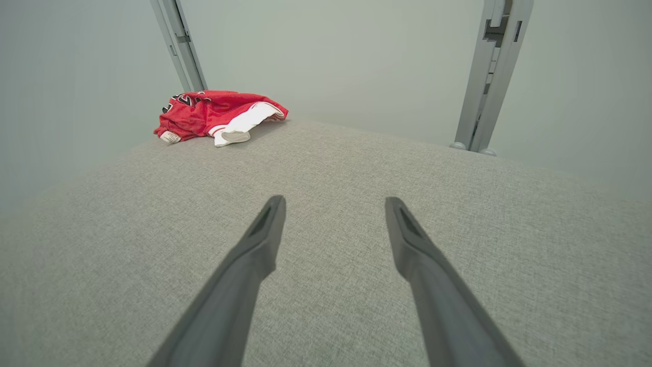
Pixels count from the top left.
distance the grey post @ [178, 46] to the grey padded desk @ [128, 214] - 88.5 cm
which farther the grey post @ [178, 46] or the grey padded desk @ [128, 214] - the grey post
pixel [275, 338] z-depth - 16.2 cm
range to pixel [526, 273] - 17.7 cm
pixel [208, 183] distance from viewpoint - 31.1 cm
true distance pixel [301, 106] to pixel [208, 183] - 57.3 cm
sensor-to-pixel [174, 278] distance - 20.8 cm
